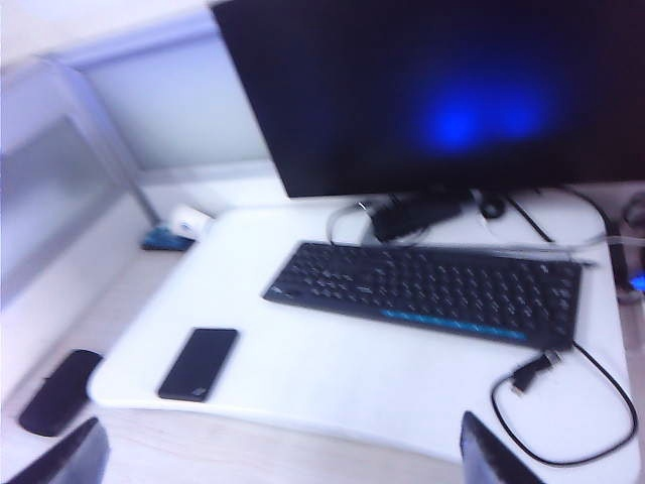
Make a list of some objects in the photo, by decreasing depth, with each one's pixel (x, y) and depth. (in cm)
blue object: [159, 238], 107.5 cm
black smartphone: [62, 394], 75.1 cm
black smartphone: [192, 375], 64.6 cm
black computer monitor: [346, 97], 64.5 cm
black keyboard: [530, 303], 56.4 cm
black USB cable: [522, 378], 51.0 cm

